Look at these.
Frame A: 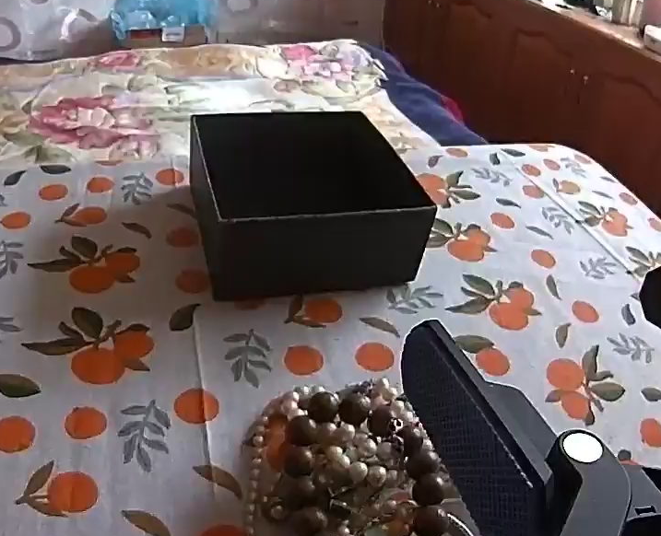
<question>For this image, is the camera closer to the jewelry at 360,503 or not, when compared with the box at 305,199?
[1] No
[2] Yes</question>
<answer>[2]</answer>
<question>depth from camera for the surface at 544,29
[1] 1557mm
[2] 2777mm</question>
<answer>[1]</answer>
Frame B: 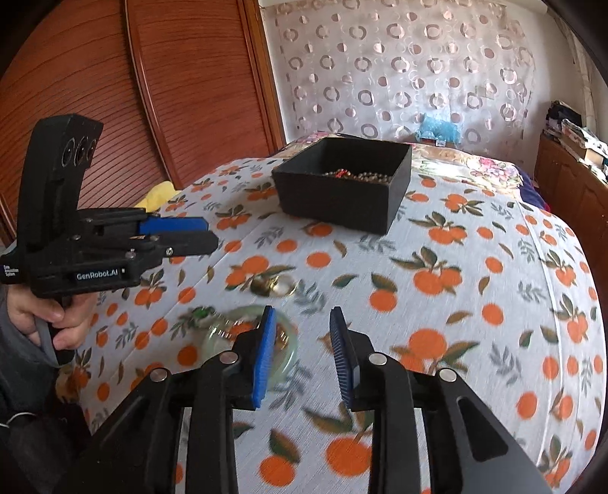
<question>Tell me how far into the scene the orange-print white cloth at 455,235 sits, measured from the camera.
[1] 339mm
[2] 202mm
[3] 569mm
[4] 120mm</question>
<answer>[2]</answer>
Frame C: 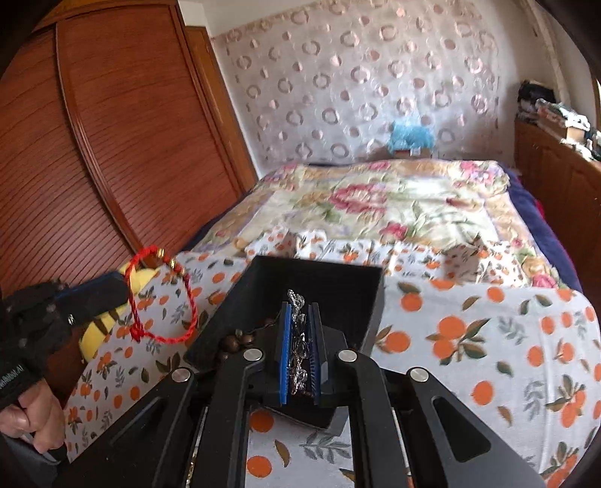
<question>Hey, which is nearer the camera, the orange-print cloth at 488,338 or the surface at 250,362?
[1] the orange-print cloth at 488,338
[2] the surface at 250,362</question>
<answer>[2]</answer>
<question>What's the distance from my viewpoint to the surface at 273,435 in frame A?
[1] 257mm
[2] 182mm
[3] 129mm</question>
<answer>[1]</answer>
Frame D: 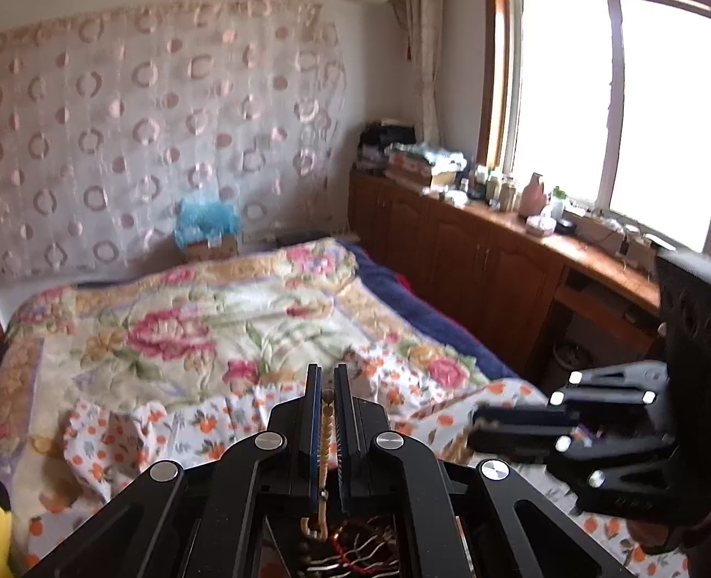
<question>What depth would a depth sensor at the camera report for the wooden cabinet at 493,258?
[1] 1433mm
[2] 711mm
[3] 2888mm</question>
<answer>[1]</answer>
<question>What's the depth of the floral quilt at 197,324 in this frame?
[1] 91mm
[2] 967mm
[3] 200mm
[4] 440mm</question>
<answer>[2]</answer>
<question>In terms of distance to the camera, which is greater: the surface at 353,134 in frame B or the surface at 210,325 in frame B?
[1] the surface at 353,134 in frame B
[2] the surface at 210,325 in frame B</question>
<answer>[1]</answer>
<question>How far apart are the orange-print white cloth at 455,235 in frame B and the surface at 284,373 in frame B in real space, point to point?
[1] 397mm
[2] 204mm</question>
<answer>[2]</answer>
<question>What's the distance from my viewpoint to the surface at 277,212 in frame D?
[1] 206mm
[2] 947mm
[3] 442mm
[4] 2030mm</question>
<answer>[4]</answer>
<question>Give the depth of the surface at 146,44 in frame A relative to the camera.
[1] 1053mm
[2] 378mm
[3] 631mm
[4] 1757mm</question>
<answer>[4]</answer>
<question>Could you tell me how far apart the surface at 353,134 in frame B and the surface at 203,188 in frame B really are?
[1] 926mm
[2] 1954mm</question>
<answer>[2]</answer>
